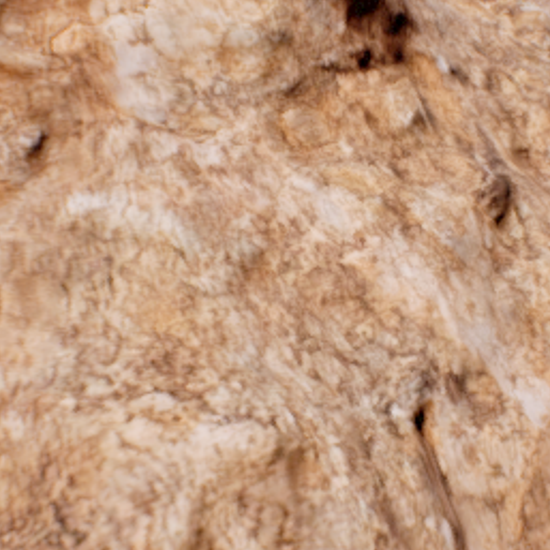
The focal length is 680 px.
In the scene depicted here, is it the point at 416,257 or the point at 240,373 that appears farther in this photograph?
the point at 416,257

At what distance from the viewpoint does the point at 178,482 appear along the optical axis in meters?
12.0

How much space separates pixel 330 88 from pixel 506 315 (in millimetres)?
8636

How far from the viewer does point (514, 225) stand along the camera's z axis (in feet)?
68.9

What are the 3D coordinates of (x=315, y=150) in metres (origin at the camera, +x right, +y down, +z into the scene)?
(1.27, -3.64, 19.88)

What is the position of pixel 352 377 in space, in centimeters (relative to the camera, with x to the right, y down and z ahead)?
(178, 227, 1521)

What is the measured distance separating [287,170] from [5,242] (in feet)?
24.0

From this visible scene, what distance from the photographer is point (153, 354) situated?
14110mm

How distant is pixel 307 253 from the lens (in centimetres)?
1704

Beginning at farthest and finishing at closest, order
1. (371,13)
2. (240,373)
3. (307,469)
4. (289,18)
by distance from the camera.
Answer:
(371,13)
(289,18)
(240,373)
(307,469)

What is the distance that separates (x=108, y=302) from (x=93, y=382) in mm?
2142

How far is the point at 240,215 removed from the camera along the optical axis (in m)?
17.3

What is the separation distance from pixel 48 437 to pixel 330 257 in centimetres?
776

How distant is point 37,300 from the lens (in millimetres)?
14630

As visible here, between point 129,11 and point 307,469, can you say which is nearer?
point 307,469

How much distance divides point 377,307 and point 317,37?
8.93 m

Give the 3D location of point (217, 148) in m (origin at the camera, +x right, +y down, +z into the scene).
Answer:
(-1.43, -3.35, 18.30)

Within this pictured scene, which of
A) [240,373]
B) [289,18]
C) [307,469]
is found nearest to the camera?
[307,469]

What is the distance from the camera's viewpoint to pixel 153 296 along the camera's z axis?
49.7 feet

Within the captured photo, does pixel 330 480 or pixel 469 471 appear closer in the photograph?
pixel 330 480

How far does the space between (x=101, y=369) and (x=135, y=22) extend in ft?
32.5

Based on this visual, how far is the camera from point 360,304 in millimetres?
16815

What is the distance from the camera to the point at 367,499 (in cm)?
1324
